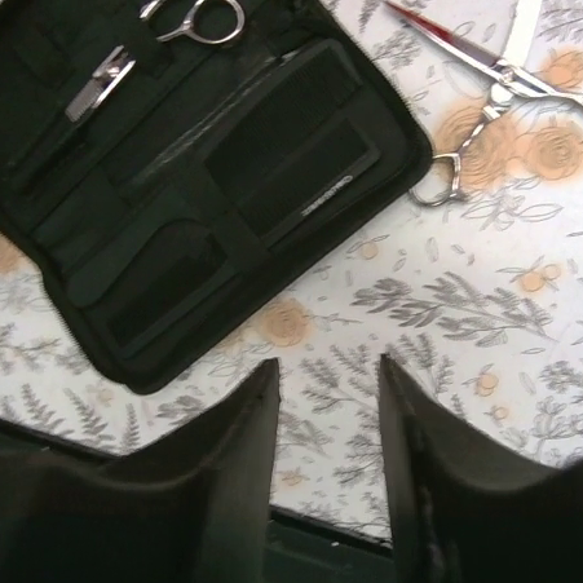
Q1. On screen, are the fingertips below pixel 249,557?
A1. No.

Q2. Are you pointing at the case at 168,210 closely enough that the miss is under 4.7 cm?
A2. No

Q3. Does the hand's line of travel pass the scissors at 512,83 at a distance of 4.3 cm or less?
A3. No

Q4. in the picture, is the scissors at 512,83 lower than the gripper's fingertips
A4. No.

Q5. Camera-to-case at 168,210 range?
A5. About 27.7 cm.

